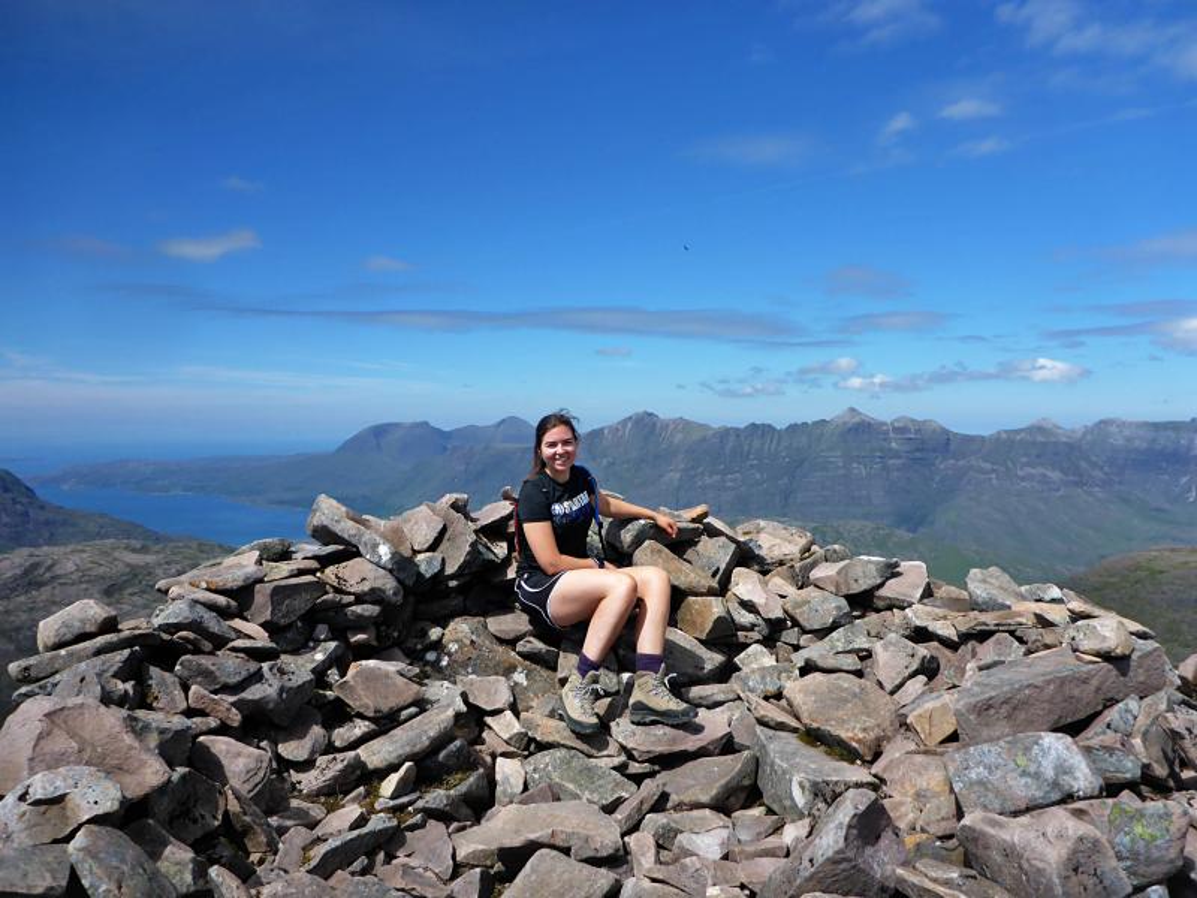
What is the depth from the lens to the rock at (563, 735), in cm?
314.0
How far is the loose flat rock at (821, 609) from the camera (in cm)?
362.0
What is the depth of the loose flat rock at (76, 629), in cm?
360.0
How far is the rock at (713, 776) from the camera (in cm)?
285.0
